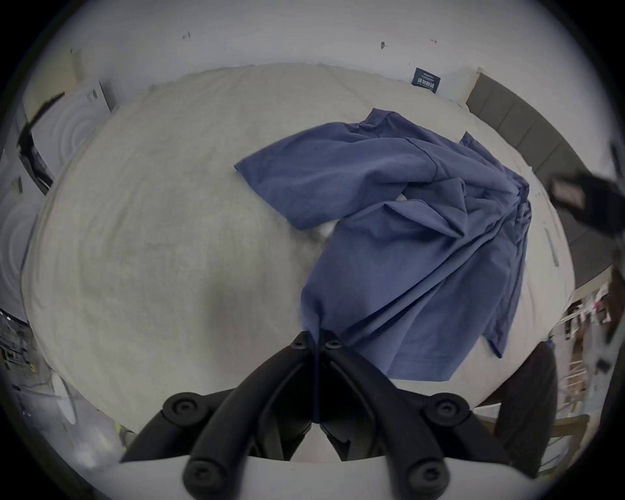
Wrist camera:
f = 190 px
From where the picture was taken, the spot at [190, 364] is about 0.098 meters away.
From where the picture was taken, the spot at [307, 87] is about 0.301 meters away.
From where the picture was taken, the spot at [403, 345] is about 0.135 meters away.
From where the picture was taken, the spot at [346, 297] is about 0.134 meters away.
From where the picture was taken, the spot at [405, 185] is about 0.175 meters away.
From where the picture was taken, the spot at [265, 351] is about 0.110 meters away.
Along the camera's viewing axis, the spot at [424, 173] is 0.166 meters out.
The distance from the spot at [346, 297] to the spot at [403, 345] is 0.071 meters.
